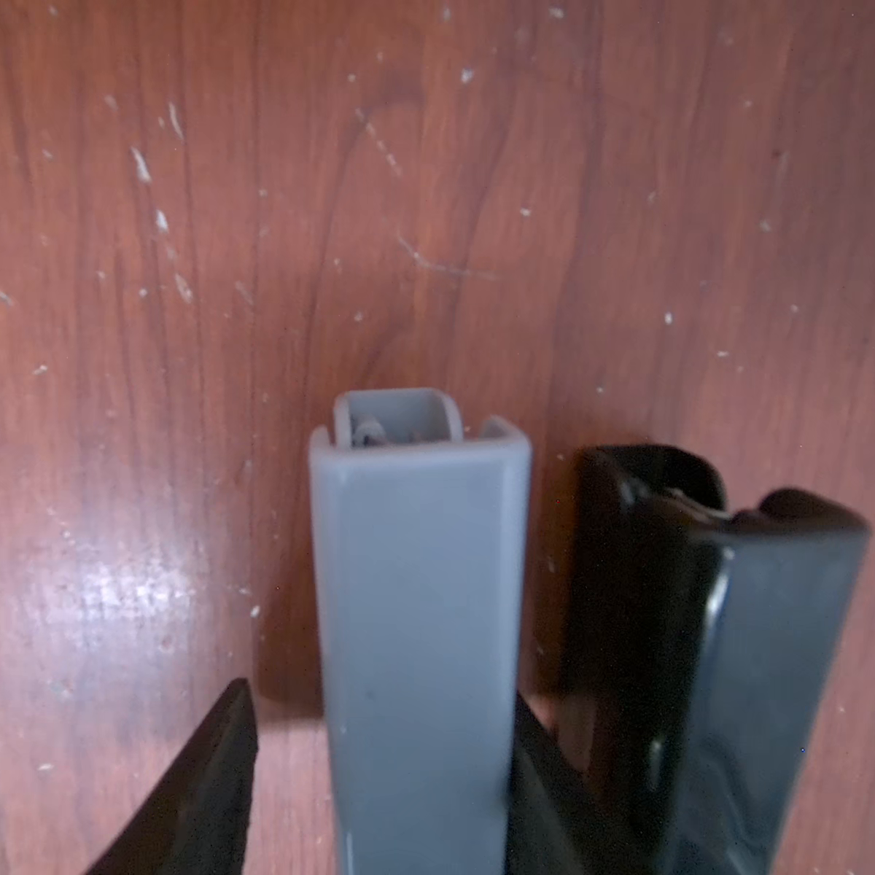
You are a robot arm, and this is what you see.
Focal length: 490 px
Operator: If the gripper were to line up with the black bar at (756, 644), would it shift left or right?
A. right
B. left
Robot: A
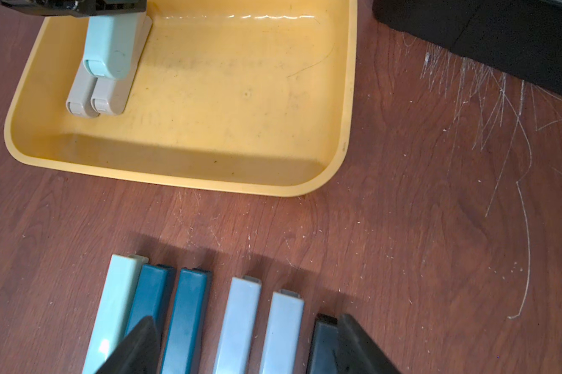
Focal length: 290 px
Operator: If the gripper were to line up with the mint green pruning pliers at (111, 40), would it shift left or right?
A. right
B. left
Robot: B
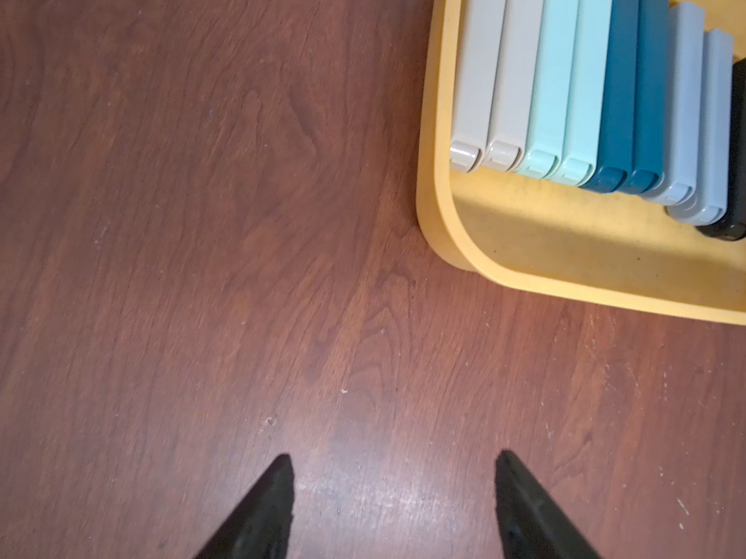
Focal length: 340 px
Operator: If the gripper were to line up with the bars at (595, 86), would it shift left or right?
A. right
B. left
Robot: A
